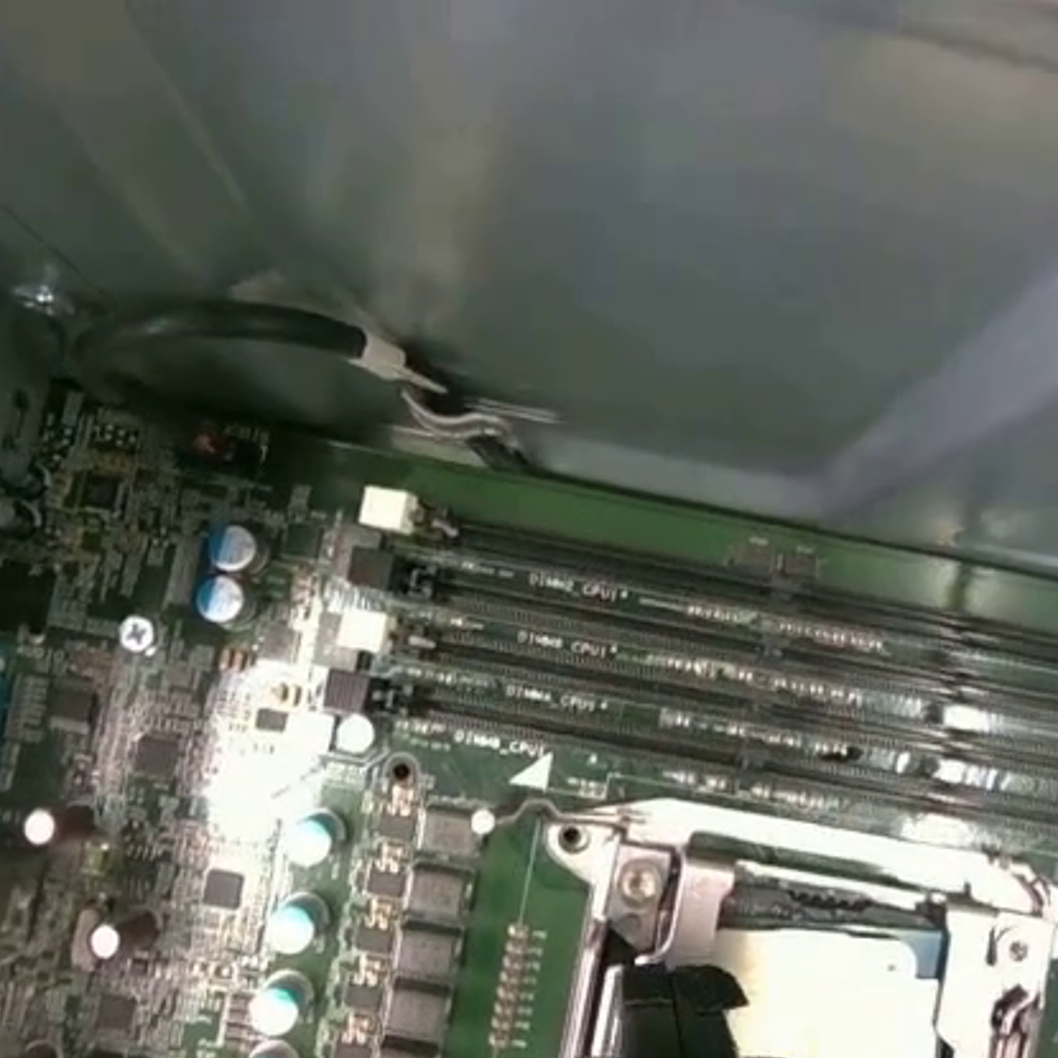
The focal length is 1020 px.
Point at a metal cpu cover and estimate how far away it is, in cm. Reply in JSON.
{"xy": [845, 929], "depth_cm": 17.7}
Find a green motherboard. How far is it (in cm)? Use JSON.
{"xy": [243, 630], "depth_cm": 18.0}
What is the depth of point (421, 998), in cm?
17.1
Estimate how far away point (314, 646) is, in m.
0.175
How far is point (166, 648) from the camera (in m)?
0.179
